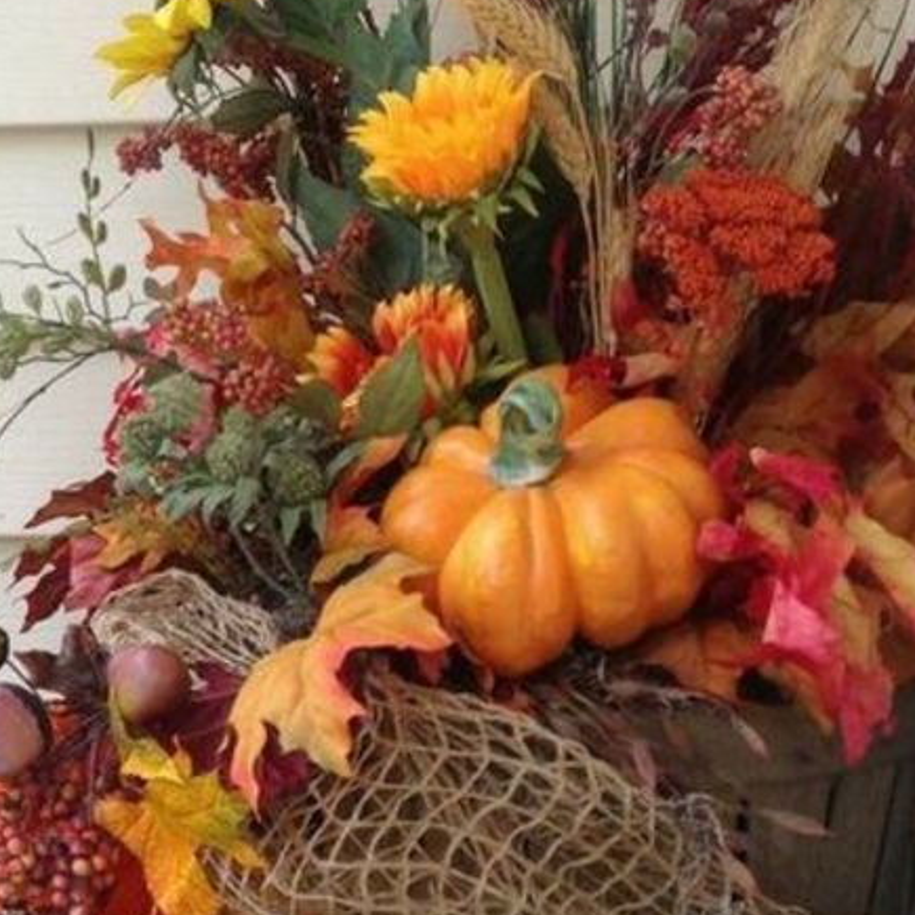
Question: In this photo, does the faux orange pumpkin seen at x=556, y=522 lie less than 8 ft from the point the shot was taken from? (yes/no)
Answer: yes

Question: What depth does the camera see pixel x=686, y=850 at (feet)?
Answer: 5.3 ft

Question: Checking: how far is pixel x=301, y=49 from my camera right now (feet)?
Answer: 6.1 ft

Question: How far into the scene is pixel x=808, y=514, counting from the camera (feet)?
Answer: 5.4 ft

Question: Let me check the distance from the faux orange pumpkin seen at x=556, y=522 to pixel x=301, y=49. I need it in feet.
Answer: 1.3 ft

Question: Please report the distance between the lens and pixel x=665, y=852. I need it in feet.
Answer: 5.3 ft

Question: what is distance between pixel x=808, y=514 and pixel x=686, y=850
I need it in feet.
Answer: 0.6 ft

